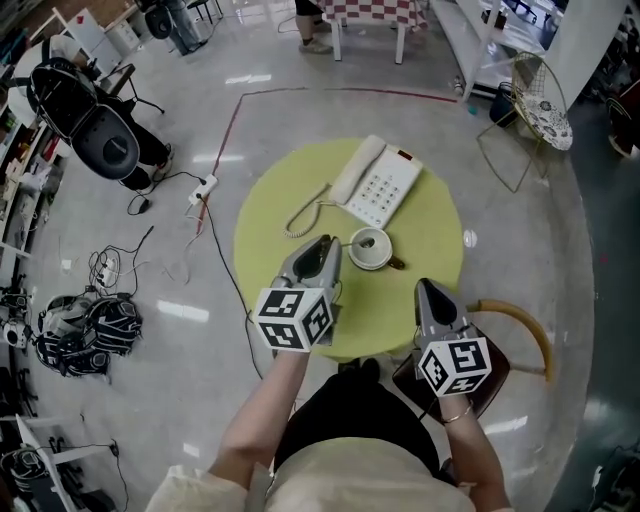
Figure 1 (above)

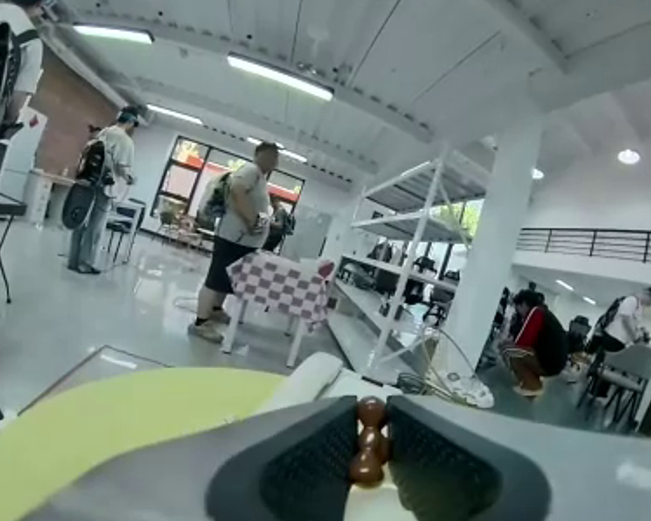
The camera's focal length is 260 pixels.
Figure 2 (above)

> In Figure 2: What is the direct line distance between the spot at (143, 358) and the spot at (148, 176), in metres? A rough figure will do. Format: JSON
{"value_m": 4.4}
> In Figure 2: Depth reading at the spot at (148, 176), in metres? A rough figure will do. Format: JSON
{"value_m": 4.5}
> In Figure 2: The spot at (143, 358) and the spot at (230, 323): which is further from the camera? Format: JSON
{"value": "spot at (230, 323)"}
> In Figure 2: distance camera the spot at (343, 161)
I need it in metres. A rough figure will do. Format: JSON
{"value_m": 4.3}
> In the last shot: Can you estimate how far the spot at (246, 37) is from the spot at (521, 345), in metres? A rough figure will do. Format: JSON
{"value_m": 4.0}
